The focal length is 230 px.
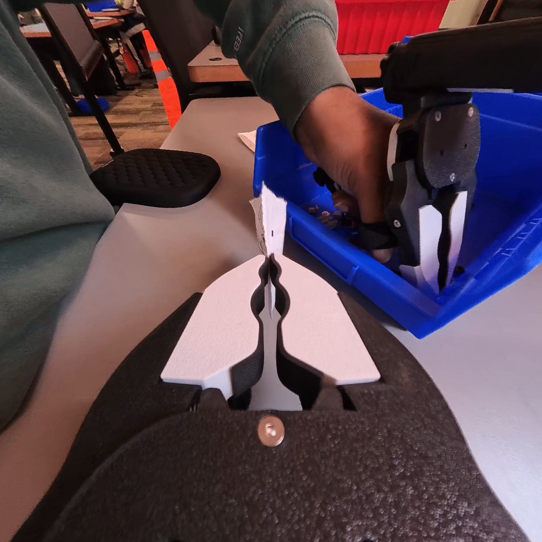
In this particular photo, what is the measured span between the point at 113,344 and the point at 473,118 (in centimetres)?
31.5

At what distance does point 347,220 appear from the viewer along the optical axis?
262 mm

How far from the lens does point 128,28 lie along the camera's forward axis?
2.99 metres

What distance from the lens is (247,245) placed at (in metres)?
0.26

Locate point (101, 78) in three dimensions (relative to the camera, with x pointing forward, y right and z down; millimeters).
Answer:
(2914, -2168, -2469)

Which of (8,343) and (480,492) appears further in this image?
(8,343)

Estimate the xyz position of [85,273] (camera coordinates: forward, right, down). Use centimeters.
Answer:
(23.8, -19.3, 0.2)

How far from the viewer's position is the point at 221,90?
0.76 metres

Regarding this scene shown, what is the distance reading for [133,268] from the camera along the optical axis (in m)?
0.24

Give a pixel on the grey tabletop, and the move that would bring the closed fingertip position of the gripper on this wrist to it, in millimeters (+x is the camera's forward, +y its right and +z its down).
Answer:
[176, 264], offset (99, -101, 1)

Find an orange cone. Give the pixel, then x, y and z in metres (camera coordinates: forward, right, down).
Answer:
(164,79), at (1.742, -0.816, -1.467)

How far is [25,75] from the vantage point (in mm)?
164

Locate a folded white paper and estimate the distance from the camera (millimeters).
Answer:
[272, 223], 135 millimeters

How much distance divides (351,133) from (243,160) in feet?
0.84

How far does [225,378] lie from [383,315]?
176mm

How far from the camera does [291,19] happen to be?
0.502 ft

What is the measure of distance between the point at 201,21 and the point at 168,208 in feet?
3.31

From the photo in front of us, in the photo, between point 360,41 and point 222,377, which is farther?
point 360,41

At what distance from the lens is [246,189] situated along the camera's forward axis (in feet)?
1.08

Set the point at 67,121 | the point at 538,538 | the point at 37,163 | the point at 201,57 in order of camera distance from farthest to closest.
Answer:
the point at 201,57 → the point at 67,121 → the point at 37,163 → the point at 538,538
